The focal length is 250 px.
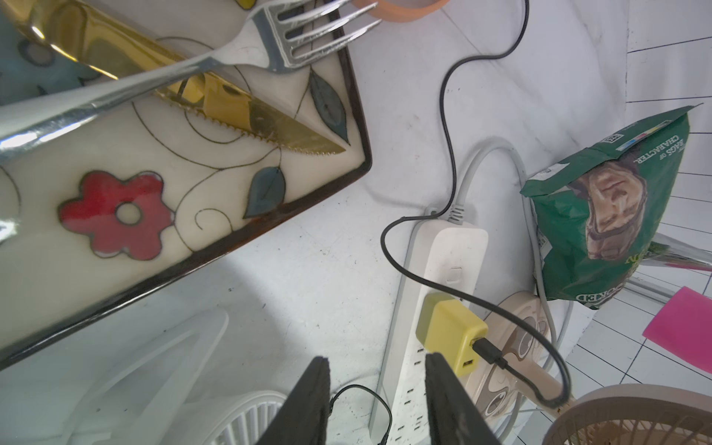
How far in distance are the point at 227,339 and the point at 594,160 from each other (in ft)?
1.234

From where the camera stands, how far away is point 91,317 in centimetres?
10.6

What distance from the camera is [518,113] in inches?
9.72

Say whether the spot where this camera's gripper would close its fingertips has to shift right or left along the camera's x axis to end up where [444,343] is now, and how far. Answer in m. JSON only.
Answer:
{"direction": "right", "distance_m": 0.064}

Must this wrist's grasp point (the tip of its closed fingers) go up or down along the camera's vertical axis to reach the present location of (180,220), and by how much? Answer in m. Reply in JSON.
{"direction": "up", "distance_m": 0.051}

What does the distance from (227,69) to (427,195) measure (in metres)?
0.163

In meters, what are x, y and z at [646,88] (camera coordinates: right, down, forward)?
(0.390, -0.170, 0.339)

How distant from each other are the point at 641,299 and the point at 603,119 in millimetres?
527

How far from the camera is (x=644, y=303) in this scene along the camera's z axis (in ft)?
1.952

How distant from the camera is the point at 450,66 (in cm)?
18.7

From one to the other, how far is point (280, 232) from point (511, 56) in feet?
0.784

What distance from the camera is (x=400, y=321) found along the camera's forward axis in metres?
0.226

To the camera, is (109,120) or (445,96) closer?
(109,120)

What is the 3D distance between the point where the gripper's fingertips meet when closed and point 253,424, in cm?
6.2

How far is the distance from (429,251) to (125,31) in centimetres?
19.8

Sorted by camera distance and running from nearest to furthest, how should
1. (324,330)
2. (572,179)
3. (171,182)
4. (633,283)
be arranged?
(171,182) → (324,330) → (572,179) → (633,283)

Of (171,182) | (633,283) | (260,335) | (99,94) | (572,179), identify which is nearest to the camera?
(99,94)

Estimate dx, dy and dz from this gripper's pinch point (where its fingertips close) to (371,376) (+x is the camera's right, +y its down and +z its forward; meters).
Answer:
(0.010, 0.095, 0.155)

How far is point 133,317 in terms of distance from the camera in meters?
0.132

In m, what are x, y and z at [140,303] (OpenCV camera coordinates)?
(-0.117, 0.040, 0.131)

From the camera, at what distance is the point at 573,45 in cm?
26.0

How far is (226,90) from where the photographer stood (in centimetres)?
10.7

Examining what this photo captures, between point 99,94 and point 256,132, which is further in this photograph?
point 256,132

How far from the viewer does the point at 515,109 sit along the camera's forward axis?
242mm

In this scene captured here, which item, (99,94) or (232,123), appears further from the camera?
(232,123)

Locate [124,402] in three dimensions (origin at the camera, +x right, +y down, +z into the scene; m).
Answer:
(-0.135, 0.097, 0.142)

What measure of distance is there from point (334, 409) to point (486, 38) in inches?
13.00
